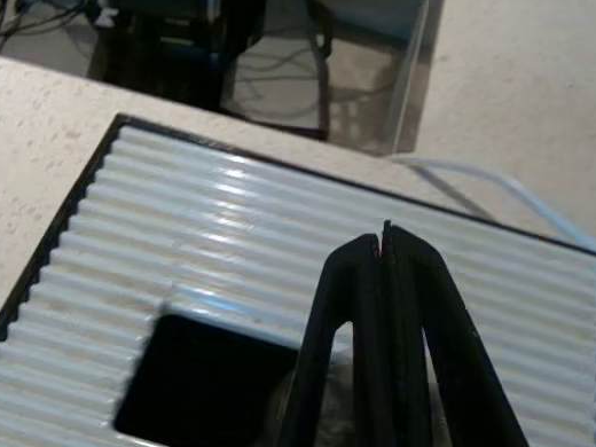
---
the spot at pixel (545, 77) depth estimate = 46.7 centimeters
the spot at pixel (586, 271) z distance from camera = 17.8 centimeters
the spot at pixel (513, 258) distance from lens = 17.7 centimeters
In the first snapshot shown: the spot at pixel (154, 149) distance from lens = 19.0 centimeters
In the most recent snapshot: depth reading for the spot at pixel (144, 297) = 16.1 centimeters
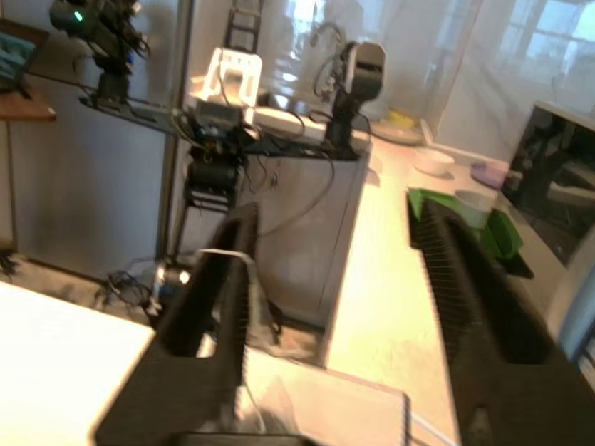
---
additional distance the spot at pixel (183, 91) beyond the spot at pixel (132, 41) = 26.1 centimeters
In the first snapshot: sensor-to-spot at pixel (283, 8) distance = 150.7 centimeters
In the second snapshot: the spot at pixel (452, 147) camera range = 140.4 centimeters
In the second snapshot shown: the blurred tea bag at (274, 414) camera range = 21.8 centimeters
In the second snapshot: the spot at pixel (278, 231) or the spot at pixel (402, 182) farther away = the spot at pixel (278, 231)
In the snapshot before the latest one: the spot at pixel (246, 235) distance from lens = 17.4 centimeters
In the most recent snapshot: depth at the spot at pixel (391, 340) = 54.1 centimeters
